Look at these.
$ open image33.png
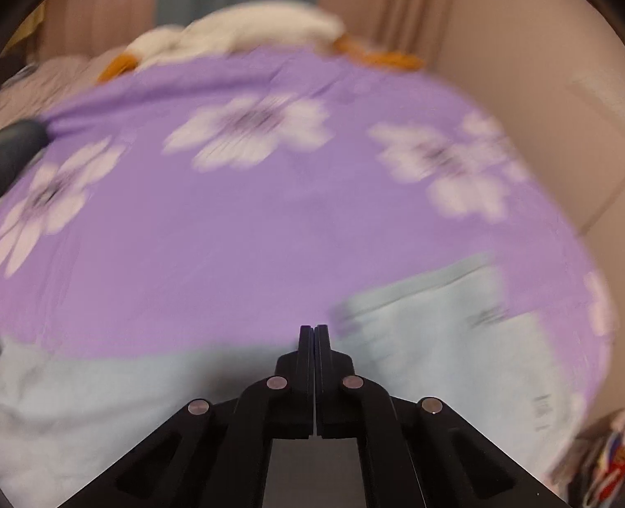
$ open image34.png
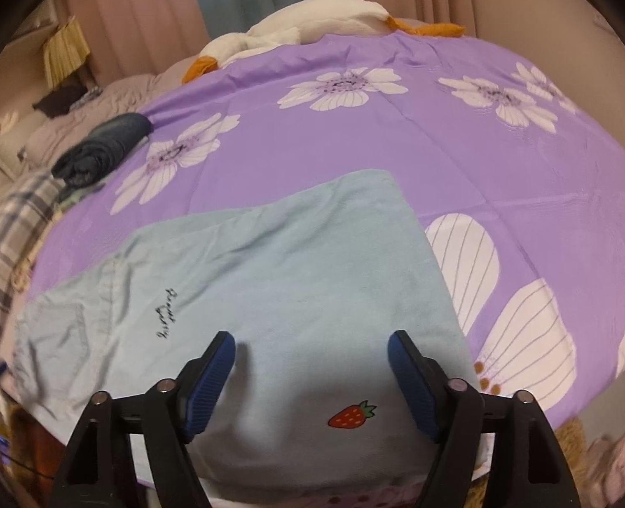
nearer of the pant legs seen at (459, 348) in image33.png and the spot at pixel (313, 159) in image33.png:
the pant legs seen at (459, 348) in image33.png
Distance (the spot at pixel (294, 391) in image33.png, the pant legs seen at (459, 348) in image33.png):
13 cm
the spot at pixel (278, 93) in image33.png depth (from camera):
40 cm
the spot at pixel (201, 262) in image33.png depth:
17 cm
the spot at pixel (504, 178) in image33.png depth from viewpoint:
37 cm
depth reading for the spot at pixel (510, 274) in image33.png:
21 cm
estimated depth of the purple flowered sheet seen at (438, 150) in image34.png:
21 cm
